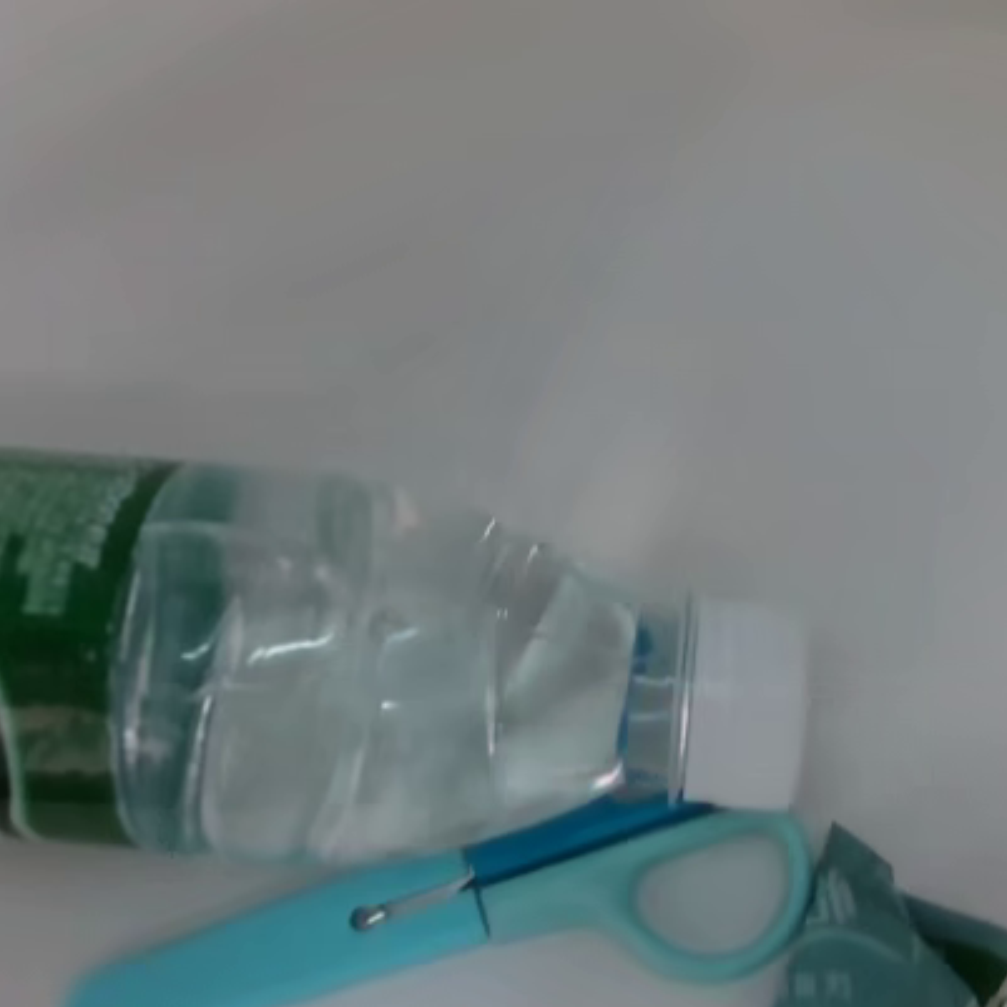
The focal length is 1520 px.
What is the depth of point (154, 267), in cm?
29.0
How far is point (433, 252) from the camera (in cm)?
29.1
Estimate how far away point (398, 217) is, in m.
0.293
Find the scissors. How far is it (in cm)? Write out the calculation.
Position in the image: (568, 872)
Opposite edges: (108, 961), (810, 872)
Apparent size = sqrt((810 - 108)**2 + (961 - 872)**2) = 708 px
True size ~ 11.5 cm
Depth = focal length * true size / apparent size = 1520 * 11.5 / 708 = 24.7 cm
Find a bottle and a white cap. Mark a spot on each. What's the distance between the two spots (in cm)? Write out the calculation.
Bottle: at (184, 659), depth ~ 21.1 cm
White cap: at (747, 684), depth ~ 22.5 cm
Offset in the image plane ~ 7.9 cm
Depth offset = 22.5 - 21.1 = 1.4 cm
Total distance = sqrt(offset in the image plane**2 + depth offset**2) = sqrt(7.9**2 + 1.4**2) = 8.0 cm
